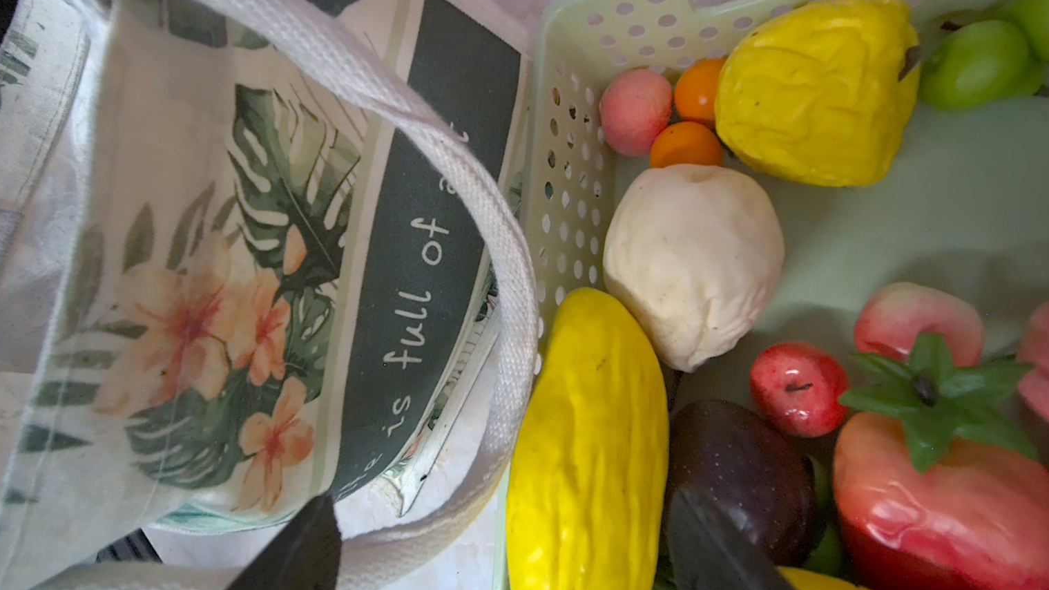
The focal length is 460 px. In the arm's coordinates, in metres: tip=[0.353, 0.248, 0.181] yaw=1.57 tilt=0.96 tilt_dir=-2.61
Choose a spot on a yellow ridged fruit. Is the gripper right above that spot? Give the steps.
Yellow ridged fruit: pixel (583, 466)
Spot straight below the gripper: (638, 473)
Error right in the picture ≈ -0.014 m
Error up in the picture ≈ 0.003 m
Picture right, in the arm's axes = (cos(yaw), sin(yaw)) = (cos(1.57), sin(1.57)) = (0.001, 1.000)
Picture up, in the arm's axes = (-sin(yaw), cos(yaw)) = (-1.000, 0.001)
Move = error right × picture right + error up × picture up = -0.014 × (0.001, 1.000) + 0.003 × (-1.000, 0.001) = (-0.003, -0.014) m
New position = tip + move = (0.353, 0.248) + (-0.003, -0.014) = (0.350, 0.234) m
Length of the move = √((-0.003)² + (-0.014)²) = 0.014 m
Lined up (within 0.02 m)? 0.014 < 0.02, so yes
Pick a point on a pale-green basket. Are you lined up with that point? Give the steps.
Pale-green basket: pixel (576, 71)
Spot straight below the gripper: (638, 473)
Error right in the picture ≈ -0.022 m
Error up in the picture ≈ 0.175 m
Picture right, in the arm's axes = (cos(yaw), sin(yaw)) = (cos(1.57), sin(1.57)) = (0.001, 1.000)
Picture up, in the arm's axes = (-sin(yaw), cos(yaw)) = (-1.000, 0.001)
Move = error right × picture right + error up × picture up = -0.022 × (0.001, 1.000) + 0.175 × (-1.000, 0.001) = (-0.175, -0.022) m
New position = tip + move = (0.353, 0.248) + (-0.175, -0.022) = (0.178, 0.226) m
Length of the move = √((-0.175)² + (-0.022)²) = 0.176 m
Lined up (within 0.02 m)? 0.176 ≥ 0.02, so no
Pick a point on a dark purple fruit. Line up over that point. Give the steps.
Dark purple fruit: pixel (742, 473)
Spot straight below the gripper: (638, 473)
Error right in the picture ≈ 0.027 m
Error up in the picture ≈ -0.001 m
Picture right, in the arm's axes = (cos(yaw), sin(yaw)) = (cos(1.57), sin(1.57)) = (0.001, 1.000)
Picture up, in the arm's axes = (-sin(yaw), cos(yaw)) = (-1.000, 0.001)
Move = error right × picture right + error up × picture up = 0.027 × (0.001, 1.000) + (-0.001) × (-1.000, 0.001) = (0.001, 0.027) m
New position = tip + move = (0.353, 0.248) + (0.001, 0.027) = (0.354, 0.275) m
Length of the move = √(0.001² + 0.027²) = 0.027 m
Already lined up (within 0.02 m)? 0.027 ≥ 0.02, so no
